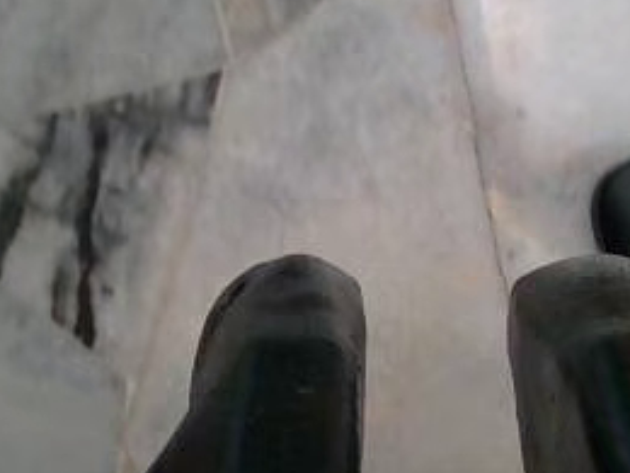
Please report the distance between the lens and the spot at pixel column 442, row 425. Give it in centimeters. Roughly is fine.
63 cm
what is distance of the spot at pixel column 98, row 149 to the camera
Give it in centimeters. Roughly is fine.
64 cm
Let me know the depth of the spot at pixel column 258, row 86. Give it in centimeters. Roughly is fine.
62 cm
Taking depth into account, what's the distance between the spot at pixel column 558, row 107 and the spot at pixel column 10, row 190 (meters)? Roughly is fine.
0.36 m
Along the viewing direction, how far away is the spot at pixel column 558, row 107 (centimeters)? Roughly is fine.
59 cm
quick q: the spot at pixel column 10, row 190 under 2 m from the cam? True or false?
True
